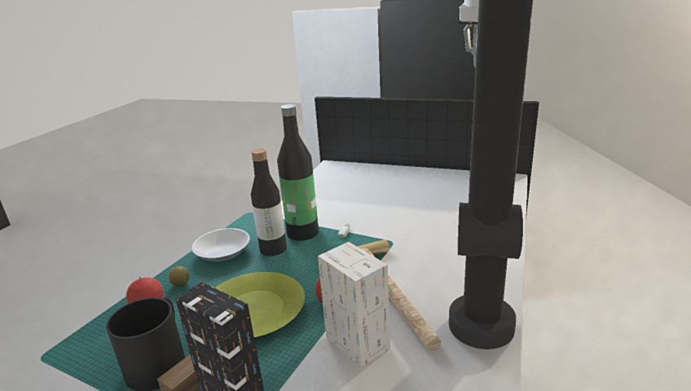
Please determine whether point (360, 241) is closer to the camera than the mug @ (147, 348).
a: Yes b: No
b
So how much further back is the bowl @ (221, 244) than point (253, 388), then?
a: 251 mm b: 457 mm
b
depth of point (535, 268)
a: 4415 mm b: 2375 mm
b
